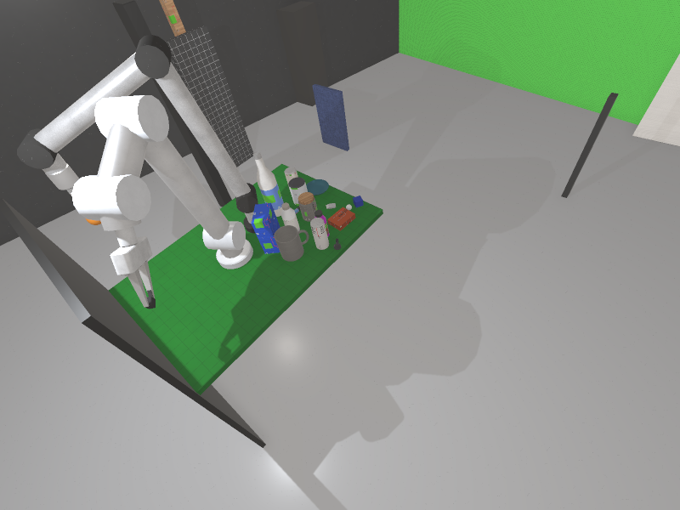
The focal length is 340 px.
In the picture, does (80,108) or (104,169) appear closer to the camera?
(104,169)

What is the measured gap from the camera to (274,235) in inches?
51.73

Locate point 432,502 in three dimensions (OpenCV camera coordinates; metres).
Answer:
(0.371, 0.996, 1.374)

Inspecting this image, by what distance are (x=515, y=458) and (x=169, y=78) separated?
188.8 cm

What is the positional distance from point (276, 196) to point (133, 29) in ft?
4.113

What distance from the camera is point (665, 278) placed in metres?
1.864

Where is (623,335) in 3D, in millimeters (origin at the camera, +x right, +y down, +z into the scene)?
(1409, 399, 1698)

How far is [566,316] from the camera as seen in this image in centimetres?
179.8

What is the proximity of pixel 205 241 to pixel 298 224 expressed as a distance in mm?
374

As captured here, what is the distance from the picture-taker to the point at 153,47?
911mm

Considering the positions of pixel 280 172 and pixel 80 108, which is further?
pixel 280 172

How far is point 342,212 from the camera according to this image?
1.449m

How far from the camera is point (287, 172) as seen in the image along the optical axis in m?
1.496

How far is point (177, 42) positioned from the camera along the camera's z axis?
2290 millimetres

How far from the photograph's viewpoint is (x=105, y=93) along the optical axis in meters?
0.972

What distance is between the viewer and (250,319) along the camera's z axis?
1198 mm

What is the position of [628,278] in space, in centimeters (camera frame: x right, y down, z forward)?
(159.9, 12.9, 189.2)

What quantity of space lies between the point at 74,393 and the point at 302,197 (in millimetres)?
1710

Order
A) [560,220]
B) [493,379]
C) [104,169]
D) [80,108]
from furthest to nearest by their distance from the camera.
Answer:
[560,220] > [493,379] > [80,108] > [104,169]

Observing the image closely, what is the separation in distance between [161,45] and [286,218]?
666mm

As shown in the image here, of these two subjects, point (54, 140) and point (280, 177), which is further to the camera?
point (280, 177)

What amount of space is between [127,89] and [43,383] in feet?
6.170

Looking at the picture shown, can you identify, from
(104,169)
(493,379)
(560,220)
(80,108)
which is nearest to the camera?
(104,169)
